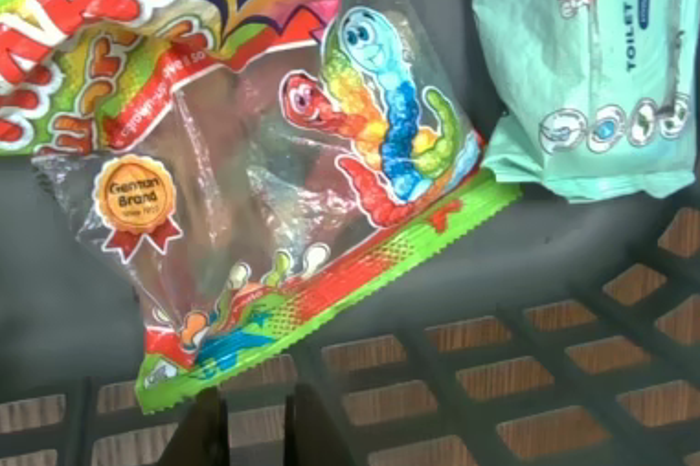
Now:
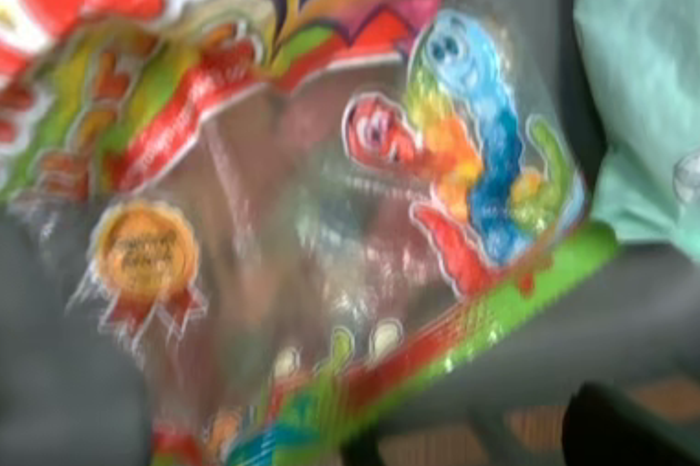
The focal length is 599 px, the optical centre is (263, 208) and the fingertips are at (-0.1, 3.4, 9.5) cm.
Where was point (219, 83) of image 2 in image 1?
[186, 64]
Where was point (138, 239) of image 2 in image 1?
[130, 184]
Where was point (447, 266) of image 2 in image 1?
[363, 203]
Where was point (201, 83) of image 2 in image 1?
[172, 64]
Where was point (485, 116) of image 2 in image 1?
[389, 86]
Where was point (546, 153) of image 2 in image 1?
[440, 114]
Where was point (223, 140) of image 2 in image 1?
[188, 106]
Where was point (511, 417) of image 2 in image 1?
[431, 331]
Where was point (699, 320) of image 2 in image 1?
[586, 254]
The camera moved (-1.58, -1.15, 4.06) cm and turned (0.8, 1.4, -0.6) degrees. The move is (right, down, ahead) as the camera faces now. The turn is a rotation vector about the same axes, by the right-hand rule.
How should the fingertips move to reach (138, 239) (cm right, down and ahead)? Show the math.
Same point in image 1: (130, 184)
Lens distortion: small
Without the rotation = (130, 184) rotated by (-0.8, -1.4, 0.6) degrees = (115, 191)
Parallax in y = 191 - 239 = -48 px
Pixels from centre = 191 - 208 = -17 px
Depth = (focal length × move down - pixels from centre × move ahead) / parallax = (599 × (-1.15) - (-17) × 4.06) / (-48) = (-688.85 - (-69.02)) / (-48) = -619.83 / (-48) = 12.9 cm
Right of the camera = (x - centre x) × depth / focal length = (138 - 263) × 12.9 / 599 = -2.7 cm
Down from the camera = (y - centre y) × depth / focal length = (239 - 208) × 12.9 / 599 = 0.7 cm
Offset = (right, down, depth) - fingertips = (-2.7, 0.7, 12.9) - (-0.1, 3.4, 9.5) = (-2.6, -2.7, 3.4) cm
Between the fingers? no
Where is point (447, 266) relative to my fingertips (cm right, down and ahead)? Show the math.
Same point in image 1: (363, 203)
Lens distortion: small
Without the rotation = (363, 203) rotated by (-0.8, -1.4, 0.6) degrees = (348, 212)
Parallax in x = 348 - 447 = -99 px
Pixels from centre = 348 - 263 = 85 px
Depth = (focal length × move right - pixels from centre × move ahead) / parallax = (599 × (-1.58) - 85 × 4.06) / (-99) = (-946.42 - 345.1) / (-99) = -1291.52 / (-99) = 13.0 cm
Right of the camera = (x - centre x) × depth / focal length = (447 - 263) × 13.0 / 599 = 4.0 cm
Down from the camera = (y - centre y) × depth / focal length = (266 - 208) × 13.0 / 599 = 1.3 cm
Offset = (right, down, depth) - fingertips = (4.0, 1.3, 13.0) - (-0.1, 3.4, 9.5) = (4.1, -2.1, 3.5) cm
Between the fingers? no
